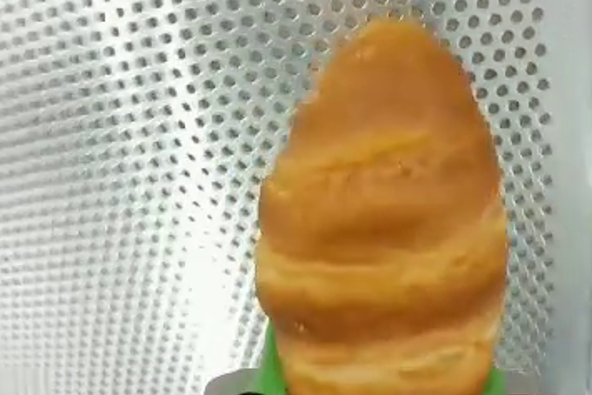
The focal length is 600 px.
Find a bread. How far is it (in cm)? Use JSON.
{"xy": [381, 239], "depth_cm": 9.9}
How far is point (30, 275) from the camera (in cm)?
26.2
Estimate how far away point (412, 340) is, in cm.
10.0
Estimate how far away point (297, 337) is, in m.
0.10
